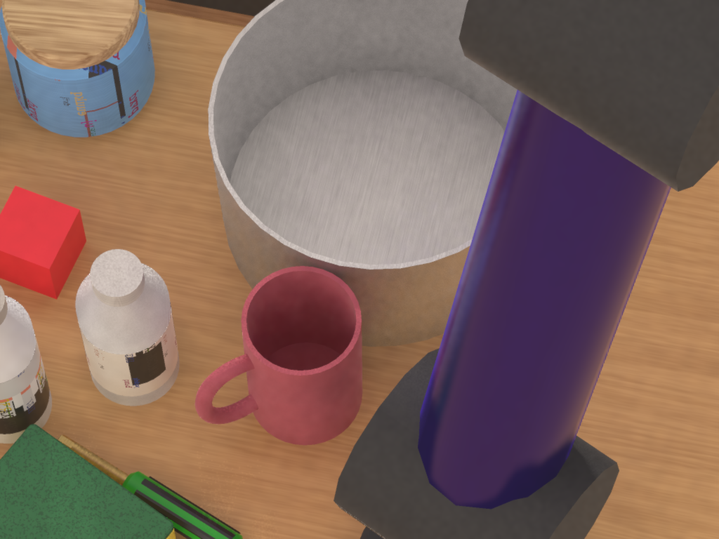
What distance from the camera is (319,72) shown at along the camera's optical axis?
69.26 inches

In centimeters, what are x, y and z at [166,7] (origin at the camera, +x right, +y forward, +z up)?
(-17.3, 249.8, 23.5)

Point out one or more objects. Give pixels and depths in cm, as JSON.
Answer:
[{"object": "bottle", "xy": [127, 329], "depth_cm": 159.0}, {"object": "pot", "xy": [358, 152], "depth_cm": 174.6}]

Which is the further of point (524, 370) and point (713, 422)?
point (713, 422)

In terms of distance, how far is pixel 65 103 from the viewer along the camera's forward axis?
1.711 meters

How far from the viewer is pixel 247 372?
1627 mm

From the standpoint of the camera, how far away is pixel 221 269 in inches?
67.57

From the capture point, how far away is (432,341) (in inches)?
66.70

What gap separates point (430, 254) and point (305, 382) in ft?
0.562

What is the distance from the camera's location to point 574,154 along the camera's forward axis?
1.198 metres

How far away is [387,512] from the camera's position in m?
1.433

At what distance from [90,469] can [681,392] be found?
0.357 m

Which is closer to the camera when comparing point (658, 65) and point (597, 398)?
point (658, 65)

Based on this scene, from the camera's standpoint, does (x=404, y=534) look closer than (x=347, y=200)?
Yes

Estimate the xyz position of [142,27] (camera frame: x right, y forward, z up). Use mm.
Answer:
(-132, 1699, 148)

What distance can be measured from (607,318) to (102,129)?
53.6 centimetres

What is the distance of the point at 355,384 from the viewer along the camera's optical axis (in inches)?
64.16

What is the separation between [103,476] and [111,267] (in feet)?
0.432
